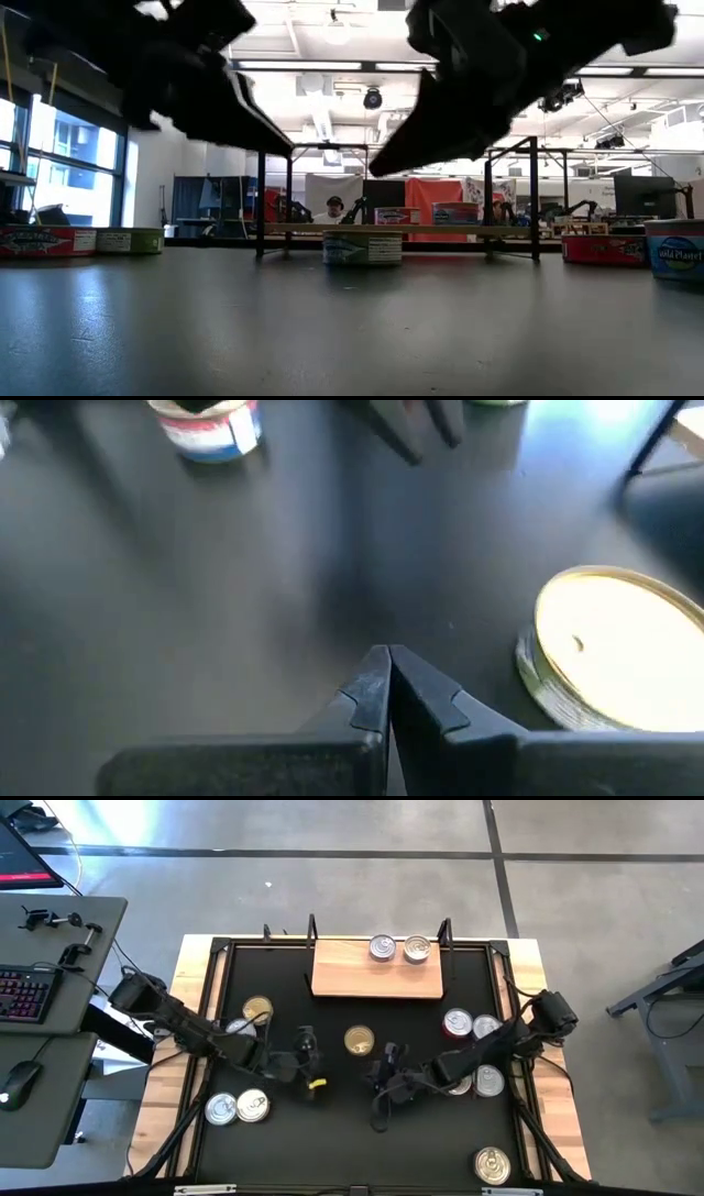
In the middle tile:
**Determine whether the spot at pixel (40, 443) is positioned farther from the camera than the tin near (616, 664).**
yep

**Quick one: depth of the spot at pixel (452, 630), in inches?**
I'd estimate 8.1 in.

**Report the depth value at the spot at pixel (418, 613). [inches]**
8.4 in.

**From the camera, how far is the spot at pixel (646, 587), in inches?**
6.7 in from the camera.

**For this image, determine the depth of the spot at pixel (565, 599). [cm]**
16.7 cm from the camera.

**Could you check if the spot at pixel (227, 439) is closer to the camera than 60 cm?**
yep

